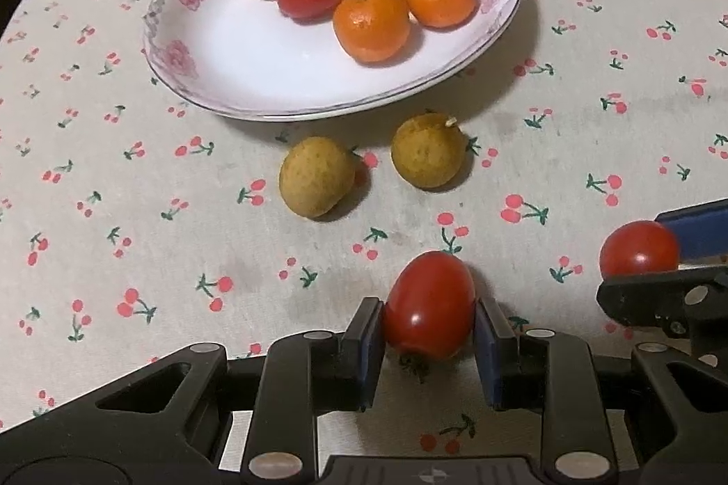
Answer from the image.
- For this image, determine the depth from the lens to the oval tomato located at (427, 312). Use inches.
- Approx. 5.7 in
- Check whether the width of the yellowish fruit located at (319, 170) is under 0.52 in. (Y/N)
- N
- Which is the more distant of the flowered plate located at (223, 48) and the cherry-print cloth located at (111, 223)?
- The flowered plate
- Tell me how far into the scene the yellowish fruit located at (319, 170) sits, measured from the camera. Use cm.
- Approx. 18.5 cm
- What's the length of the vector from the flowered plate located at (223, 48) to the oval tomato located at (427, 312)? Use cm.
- Approx. 17.6 cm
